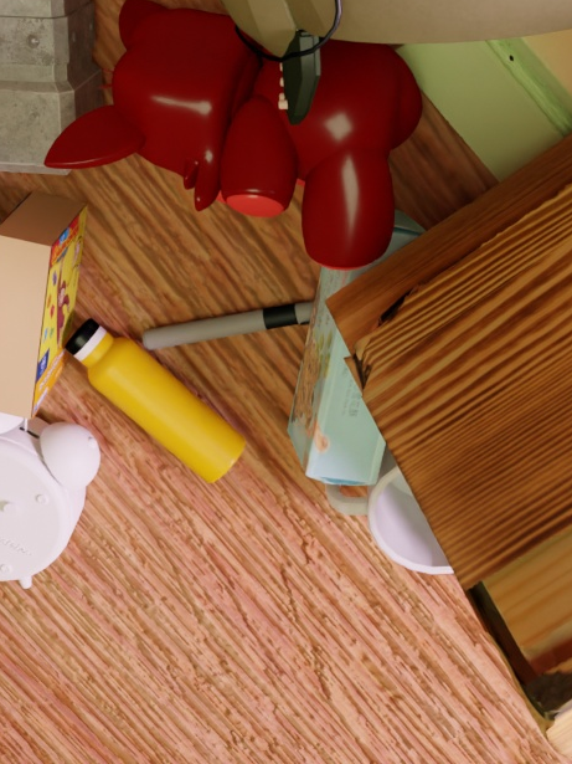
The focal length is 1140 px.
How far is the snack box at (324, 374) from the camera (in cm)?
74.4
